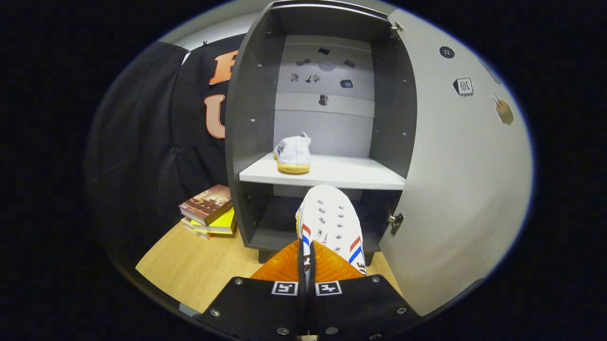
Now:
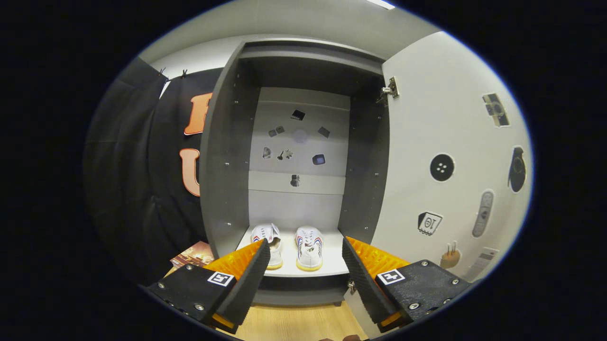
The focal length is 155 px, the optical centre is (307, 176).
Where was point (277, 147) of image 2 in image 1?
[305, 73]
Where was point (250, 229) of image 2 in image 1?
[273, 148]
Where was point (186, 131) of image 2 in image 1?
[211, 82]
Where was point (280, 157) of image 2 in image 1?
[307, 80]
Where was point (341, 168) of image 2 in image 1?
[370, 93]
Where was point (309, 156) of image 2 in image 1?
[337, 80]
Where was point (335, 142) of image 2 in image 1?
[361, 72]
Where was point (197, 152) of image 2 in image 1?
[222, 96]
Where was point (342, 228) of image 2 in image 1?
[373, 155]
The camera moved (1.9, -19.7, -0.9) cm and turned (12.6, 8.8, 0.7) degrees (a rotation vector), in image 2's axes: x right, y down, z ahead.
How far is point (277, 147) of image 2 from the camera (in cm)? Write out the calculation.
In image 1: (305, 73)
Lens distortion: too large to triangulate
Depth by eye ~ 52.0 cm
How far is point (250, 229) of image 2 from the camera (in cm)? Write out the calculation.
In image 1: (273, 148)
Lens distortion: too large to triangulate
Depth by eye ~ 49.8 cm
